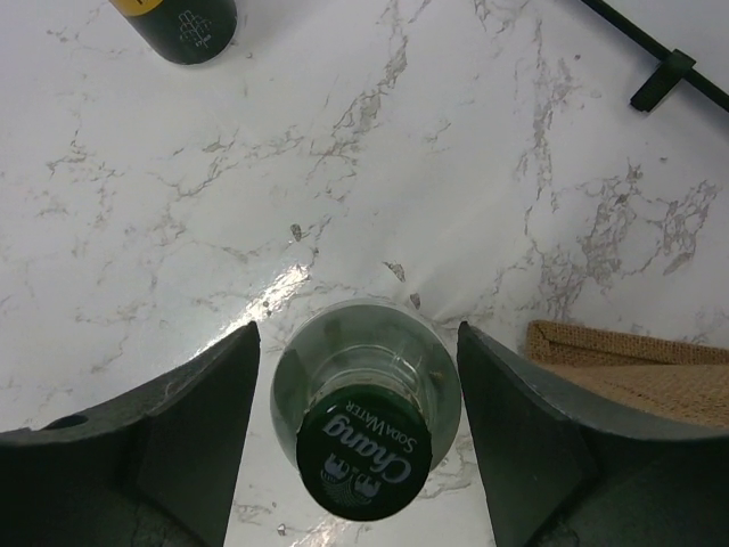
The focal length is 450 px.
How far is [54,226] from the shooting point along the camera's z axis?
26.4cm

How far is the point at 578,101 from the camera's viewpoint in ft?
0.869

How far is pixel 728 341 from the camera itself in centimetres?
25.2

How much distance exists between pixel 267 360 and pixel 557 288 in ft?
0.565

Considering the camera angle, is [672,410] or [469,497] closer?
[672,410]

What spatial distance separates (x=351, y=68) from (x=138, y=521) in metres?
0.259

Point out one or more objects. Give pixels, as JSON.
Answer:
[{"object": "Chang soda water bottle", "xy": [365, 456]}]

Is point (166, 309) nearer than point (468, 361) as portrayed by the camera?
No

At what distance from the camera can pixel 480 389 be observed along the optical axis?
0.121m

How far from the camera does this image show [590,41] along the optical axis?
0.879 ft

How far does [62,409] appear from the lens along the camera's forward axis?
25.5 cm

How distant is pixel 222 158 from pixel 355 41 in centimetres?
10.8

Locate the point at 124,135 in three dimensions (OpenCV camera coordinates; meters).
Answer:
(-0.144, -0.085, 0.268)

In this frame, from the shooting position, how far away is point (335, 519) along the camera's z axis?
24.7 centimetres

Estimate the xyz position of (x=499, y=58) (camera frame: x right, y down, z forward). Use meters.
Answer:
(0.083, -0.131, 0.268)

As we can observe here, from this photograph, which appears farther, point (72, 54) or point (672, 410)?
point (72, 54)

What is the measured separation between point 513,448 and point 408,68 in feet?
0.777

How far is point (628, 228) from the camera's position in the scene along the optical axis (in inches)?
10.16
